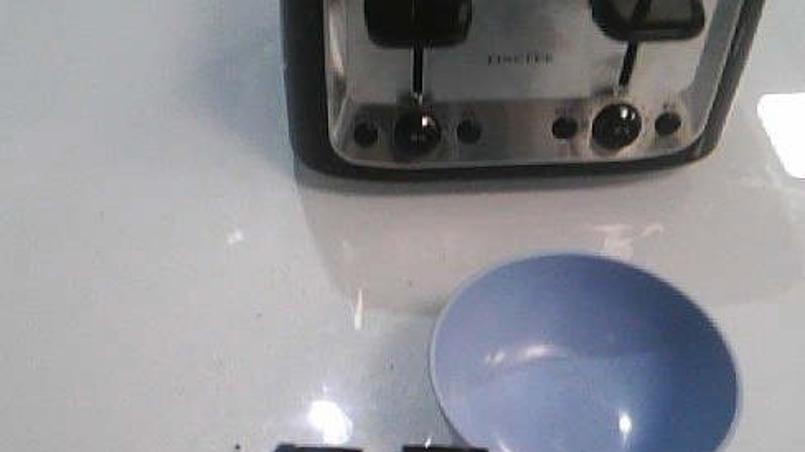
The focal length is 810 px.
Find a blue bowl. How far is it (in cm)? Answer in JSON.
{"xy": [578, 368], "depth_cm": 41.3}
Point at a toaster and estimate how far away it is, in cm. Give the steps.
Position in the image: (428, 68)
Opposite edges: (284, 69), (741, 69)
Size in the image = 741 - 284 = 457 px
Physical size ≈ 25.3 cm
Distance from the camera = focal length · physical size / size in the image = 810 · 25.3 / 457 = 44.8 cm
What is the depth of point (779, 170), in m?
0.510
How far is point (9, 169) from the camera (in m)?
0.525
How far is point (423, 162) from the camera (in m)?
0.481
